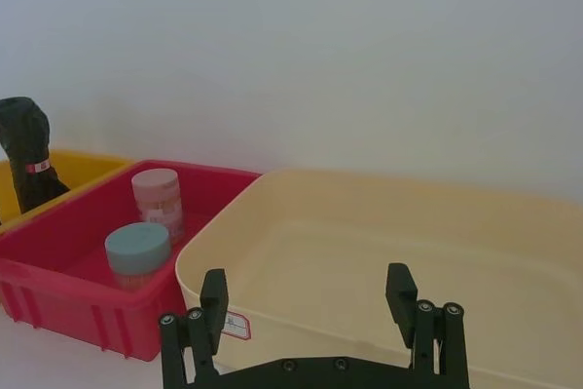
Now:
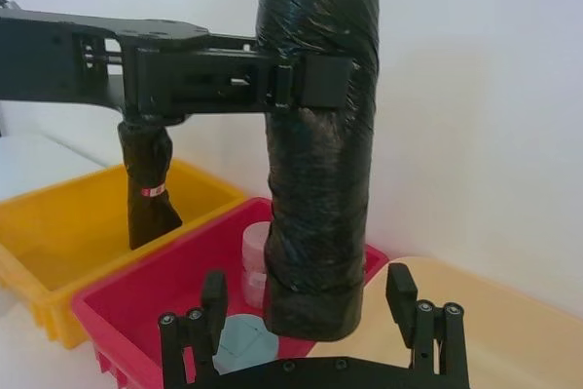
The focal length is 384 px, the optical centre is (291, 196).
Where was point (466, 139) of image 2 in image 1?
[294, 58]
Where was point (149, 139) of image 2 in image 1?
[21, 114]
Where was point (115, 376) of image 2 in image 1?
[30, 319]
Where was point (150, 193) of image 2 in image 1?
[35, 169]
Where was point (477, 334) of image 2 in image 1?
[348, 219]
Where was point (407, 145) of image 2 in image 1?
[253, 76]
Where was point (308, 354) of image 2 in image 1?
[195, 236]
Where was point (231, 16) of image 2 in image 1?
out of view
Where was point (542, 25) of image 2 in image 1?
out of view
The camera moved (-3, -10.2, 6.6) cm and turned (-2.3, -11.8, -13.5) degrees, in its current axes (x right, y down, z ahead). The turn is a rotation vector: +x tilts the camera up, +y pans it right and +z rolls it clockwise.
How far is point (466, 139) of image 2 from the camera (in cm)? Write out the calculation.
Match in image 1: (294, 58)
Lens distortion: small
Without the rotation = (294, 58) rotated by (2.3, 11.8, 13.5) degrees = (410, 50)
Parallax in y = 50 − 139 = -89 px
Pixels from centre = 50 − 196 = -146 px
Depth = (focal length × move down − pixels from centre × move ahead) / parallax = (384 × (-10.2) − (-146) × 6.6) / (-89) = (-3916.8 − (-963.6)) / (-89) = -2953.2 / (-89) = 33.2 cm
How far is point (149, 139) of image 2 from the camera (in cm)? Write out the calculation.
Match in image 1: (21, 114)
Lens distortion: small
Without the rotation = (21, 114) rotated by (2.3, 11.8, 13.5) degrees = (147, 61)
Parallax in y = 61 − 139 = -78 px
Pixels from centre = 61 − 196 = -135 px
Depth = (focal length × move down − pixels from centre × move ahead) / parallax = (384 × (-10.2) − (-135) × 6.6) / (-78) = (-3916.8 − (-891)) / (-78) = -3025.8 / (-78) = 38.8 cm
